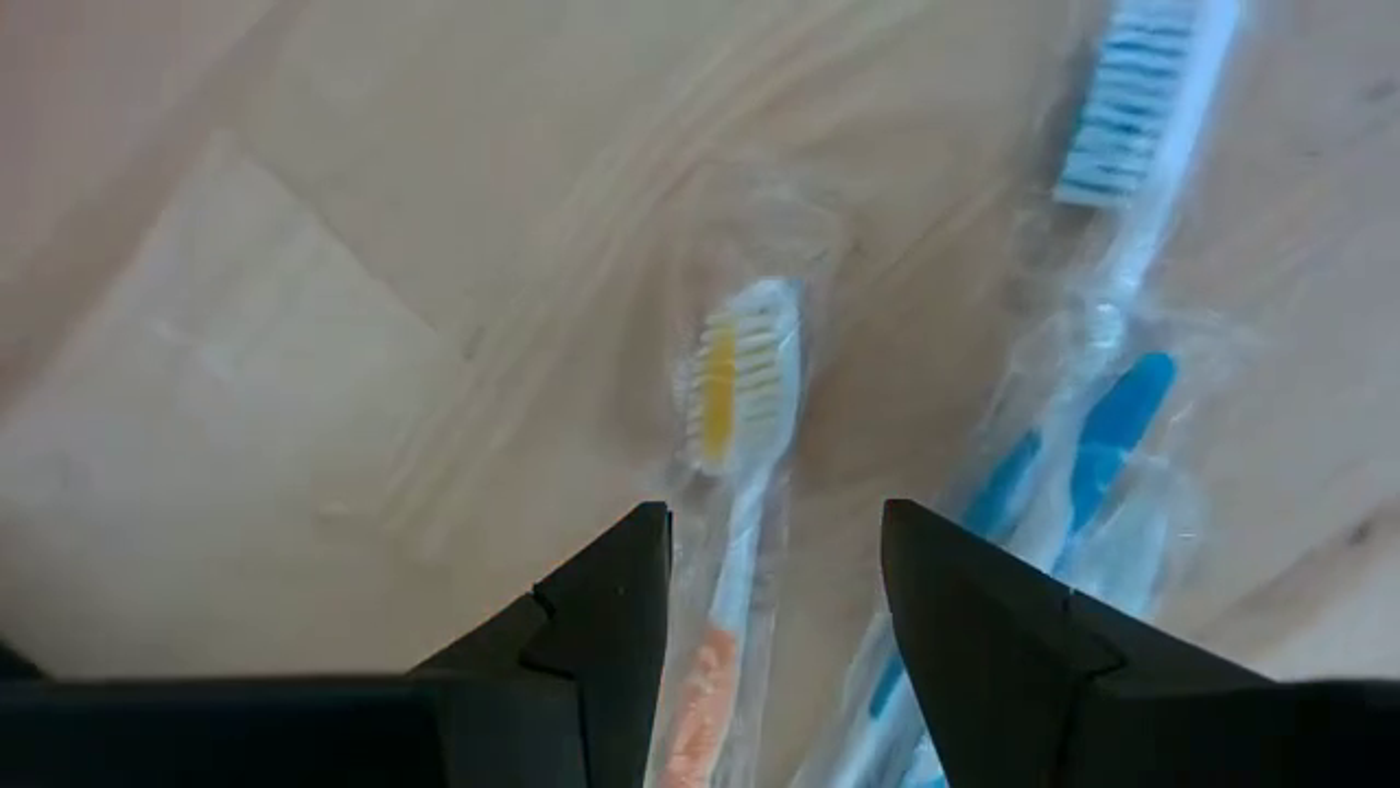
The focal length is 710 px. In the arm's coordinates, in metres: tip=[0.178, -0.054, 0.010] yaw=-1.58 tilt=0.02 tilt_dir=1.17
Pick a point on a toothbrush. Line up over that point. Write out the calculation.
Toothbrush: at (747, 371)
Going straight down, the gripper lands at: (763, 465)
Gap right in the picture ≈ -0.003 m
Gap up in the picture ≈ 0.019 m
Picture right, in the arm's axes = (cos(yaw), sin(yaw)) = (cos(-1.58), sin(-1.58)) = (-0.009, -1.000)
Picture up, in the arm's axes = (-sin(yaw), cos(yaw)) = (1.000, -0.009)
Move = gap right × picture right + gap up × picture up = -0.003 × (-0.009, -1.000) + 0.019 × (1.000, -0.009) = (0.019, 0.003) m
Target = tip + move = (0.178, -0.054) + (0.019, 0.003) = (0.197, -0.051) m
Distance to move = √(0.019² + 0.003²) = 0.019 m
Lined up before moving (within 0.02 m)? 0.019 < 0.02, so yes
